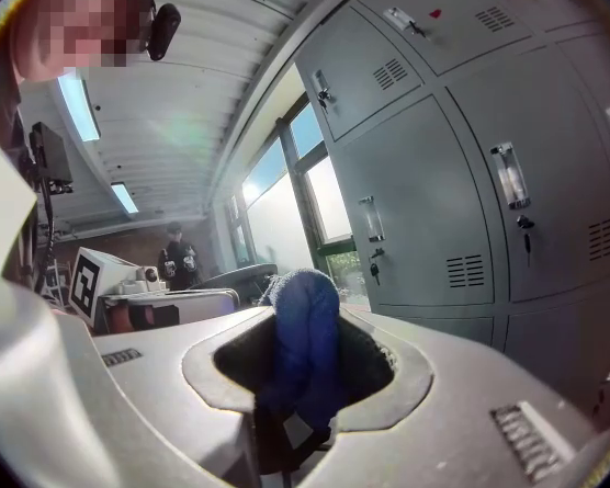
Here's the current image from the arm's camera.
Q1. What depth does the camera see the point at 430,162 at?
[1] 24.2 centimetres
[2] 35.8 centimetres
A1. 1

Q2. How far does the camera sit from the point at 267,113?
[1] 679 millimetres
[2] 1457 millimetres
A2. 2

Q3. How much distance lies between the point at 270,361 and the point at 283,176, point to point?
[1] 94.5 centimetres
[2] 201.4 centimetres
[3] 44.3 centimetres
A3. 2

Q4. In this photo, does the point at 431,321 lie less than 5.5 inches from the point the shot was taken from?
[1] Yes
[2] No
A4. 2

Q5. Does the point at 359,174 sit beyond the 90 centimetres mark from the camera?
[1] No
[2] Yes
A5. 1

